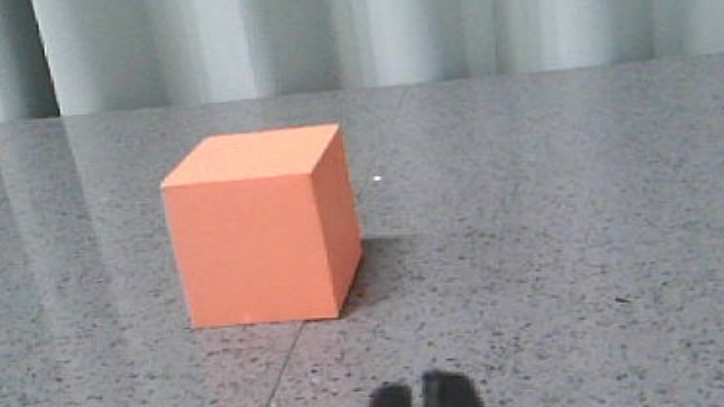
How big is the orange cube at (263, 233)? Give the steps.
Real size ≈ 8.1 cm
Edges: (252, 134), (273, 321)
Size in pixels = √((273 - 252)² + (321 - 134)²) = 188 px
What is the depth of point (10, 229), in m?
0.521
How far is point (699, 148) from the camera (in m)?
0.500
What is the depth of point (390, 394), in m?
0.109
